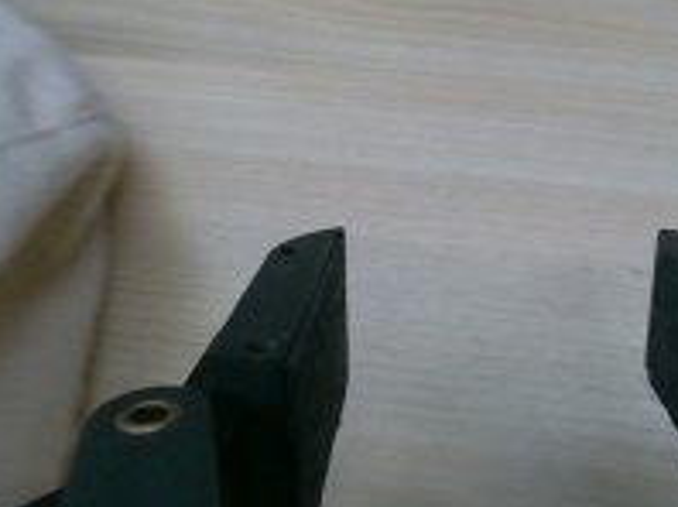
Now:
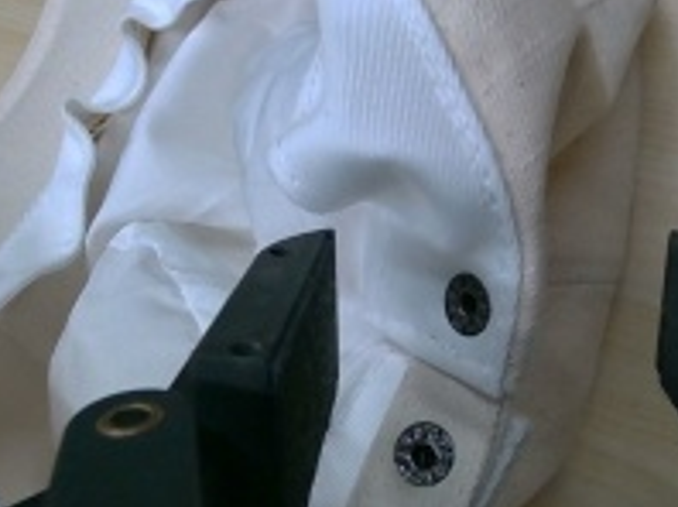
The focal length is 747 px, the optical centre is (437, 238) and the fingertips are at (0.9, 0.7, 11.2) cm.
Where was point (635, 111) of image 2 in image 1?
[93, 288]
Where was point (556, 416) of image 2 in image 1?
out of view
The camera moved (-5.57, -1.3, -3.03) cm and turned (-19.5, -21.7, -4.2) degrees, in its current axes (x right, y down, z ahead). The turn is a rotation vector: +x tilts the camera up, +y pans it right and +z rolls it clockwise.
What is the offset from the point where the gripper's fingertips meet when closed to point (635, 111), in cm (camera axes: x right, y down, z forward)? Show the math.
In image 1: (93, 288)
Lens distortion: small
Corrected for the turn = (93, 288) rotated by (19.5, 21.7, 4.2) degrees = (400, 19)
Parallax in x = 400 - 635 = -235 px
Pixels from centre = 400 - 437 = -37 px
Depth = (focal length * move right - pixels from centre * move ahead) / parallax = (747 * (-5.57) - (-37) * (-3.03)) / (-235) = (-4160.79 - 112.11) / (-235) = -4272.9 / (-235) = 18.2 cm
Right of the camera = (x - centre x) * depth / focal length = (635 - 437) * 18.2 / 747 = 4.8 cm
Down from the camera = (y - centre y) * depth / focal length = (111 - 238) * 18.2 / 747 = -3.1 cm
From the fingertips = (right, down, depth) - fingertips = (4.8, -3.1, 18.2) - (0.9, 0.7, 11.2) = (3.9, -3.8, 7.0) cm
Between the fingers? no
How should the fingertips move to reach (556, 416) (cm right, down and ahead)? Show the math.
In image 1: out of view, so can't triangulate
Depth: about 16.1 cm
Right of the camera = (x - centre x) * depth / focal length = (556 - 437) * 16.1 / 747 = 2.6 cm
Down from the camera = (y - centre y) * depth / focal length = (416 - 238) * 16.1 / 747 = 3.8 cm
From the fingertips = (right, down, depth) - fingertips = (2.6, 3.8, 16.1) - (0.9, 0.7, 11.2) = (1.7, 3.1, 4.9) cm
Between the fingers? no
